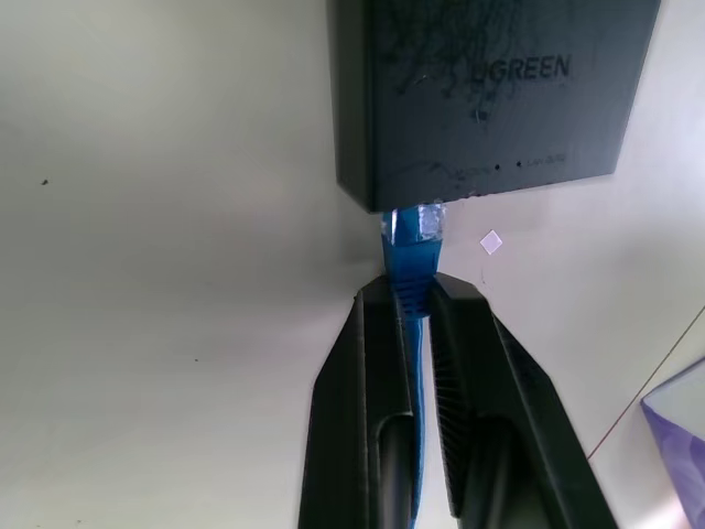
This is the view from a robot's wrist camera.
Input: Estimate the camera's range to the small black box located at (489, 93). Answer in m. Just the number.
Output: 0.064
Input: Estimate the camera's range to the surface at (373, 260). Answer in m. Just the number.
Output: 0.097
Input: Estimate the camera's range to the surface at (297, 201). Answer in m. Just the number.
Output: 0.084
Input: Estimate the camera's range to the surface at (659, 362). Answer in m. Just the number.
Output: 0.158
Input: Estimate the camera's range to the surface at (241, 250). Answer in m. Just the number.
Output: 0.085
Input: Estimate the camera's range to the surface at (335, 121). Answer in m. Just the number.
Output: 0.077
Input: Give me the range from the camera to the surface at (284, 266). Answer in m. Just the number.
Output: 0.090
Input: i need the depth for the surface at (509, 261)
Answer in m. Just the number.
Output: 0.107
